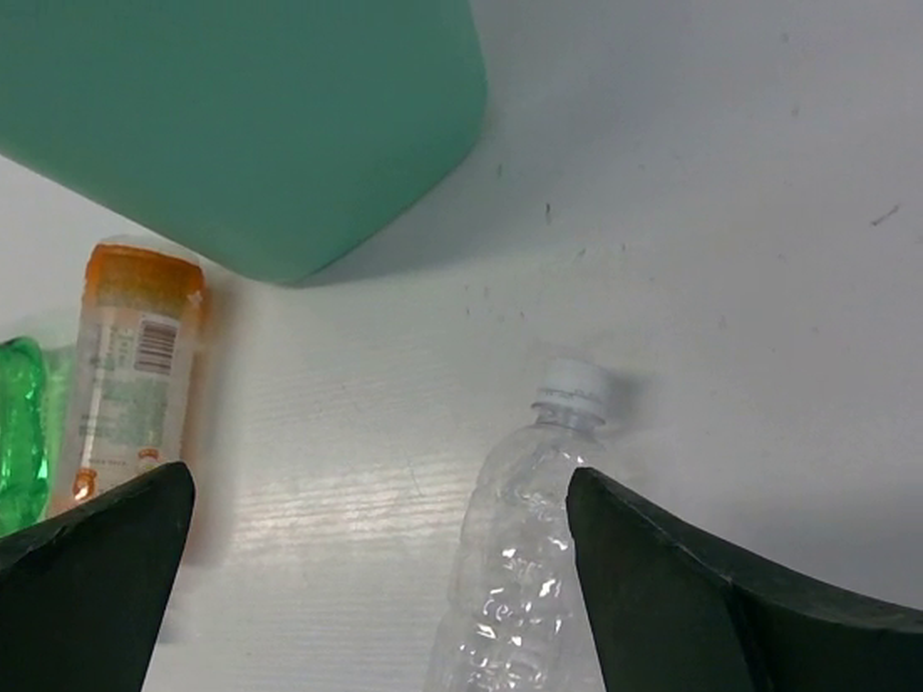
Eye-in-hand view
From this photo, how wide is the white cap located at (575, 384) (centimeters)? Approx. 2.8 cm.
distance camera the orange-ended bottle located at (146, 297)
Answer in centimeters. Approx. 34.6 cm.
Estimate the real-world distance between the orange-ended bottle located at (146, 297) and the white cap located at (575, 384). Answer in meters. Approx. 0.224 m.
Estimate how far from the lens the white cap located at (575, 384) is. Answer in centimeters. Approx. 27.8 cm.
